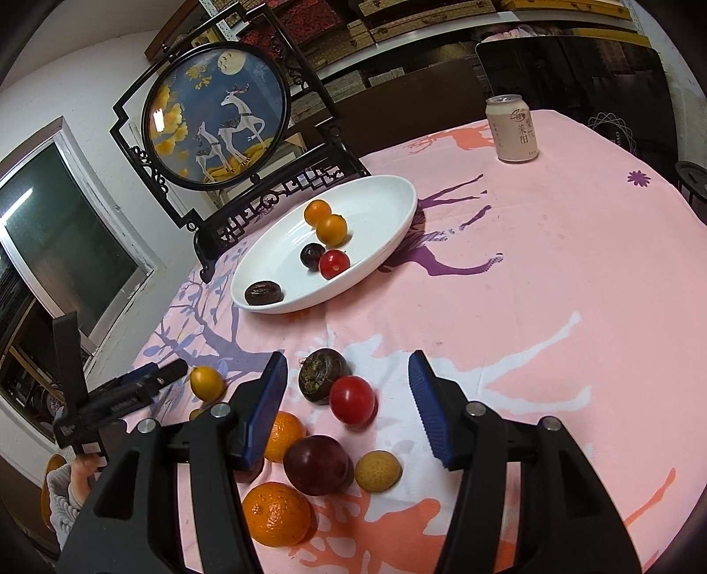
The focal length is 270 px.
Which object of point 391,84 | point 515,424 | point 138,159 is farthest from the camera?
point 391,84

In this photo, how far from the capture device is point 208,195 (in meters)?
1.422

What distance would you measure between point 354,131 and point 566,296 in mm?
1148

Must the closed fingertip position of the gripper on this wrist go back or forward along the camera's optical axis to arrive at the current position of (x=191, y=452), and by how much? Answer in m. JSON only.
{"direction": "back", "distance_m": 0.074}

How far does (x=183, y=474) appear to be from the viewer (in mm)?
182

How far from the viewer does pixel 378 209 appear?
0.344 meters

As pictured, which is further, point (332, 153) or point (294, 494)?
point (332, 153)

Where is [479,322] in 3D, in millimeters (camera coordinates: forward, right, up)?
(173, 90, -24)

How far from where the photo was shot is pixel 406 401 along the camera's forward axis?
0.160 meters

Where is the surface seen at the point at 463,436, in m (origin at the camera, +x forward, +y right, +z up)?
(0.068, 0.034, -0.044)

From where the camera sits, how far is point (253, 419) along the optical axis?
0.250 feet

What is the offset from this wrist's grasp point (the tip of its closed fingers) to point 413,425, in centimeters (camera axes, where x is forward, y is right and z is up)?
(1.7, 3.7, -4.6)

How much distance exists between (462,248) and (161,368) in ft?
0.987

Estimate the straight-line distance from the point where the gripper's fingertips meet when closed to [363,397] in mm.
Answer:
38

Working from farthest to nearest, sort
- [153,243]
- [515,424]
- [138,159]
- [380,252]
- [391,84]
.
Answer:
[153,243] → [391,84] → [138,159] → [380,252] → [515,424]

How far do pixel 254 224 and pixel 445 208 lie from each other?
0.421 metres

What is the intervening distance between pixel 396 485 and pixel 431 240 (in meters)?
0.217

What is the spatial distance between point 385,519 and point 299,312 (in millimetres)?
210

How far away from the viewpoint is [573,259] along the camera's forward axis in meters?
0.159

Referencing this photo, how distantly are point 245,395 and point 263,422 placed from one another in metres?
0.012

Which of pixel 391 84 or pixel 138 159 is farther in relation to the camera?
pixel 391 84

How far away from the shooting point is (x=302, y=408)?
0.193 metres

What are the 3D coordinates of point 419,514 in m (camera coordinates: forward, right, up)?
(0.104, 0.037, -0.120)

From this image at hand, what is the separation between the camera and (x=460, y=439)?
6.7 centimetres

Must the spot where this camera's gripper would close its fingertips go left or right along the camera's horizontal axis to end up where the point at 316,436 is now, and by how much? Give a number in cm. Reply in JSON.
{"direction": "left", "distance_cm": 2.1}

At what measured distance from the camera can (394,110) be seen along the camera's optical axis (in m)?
0.938
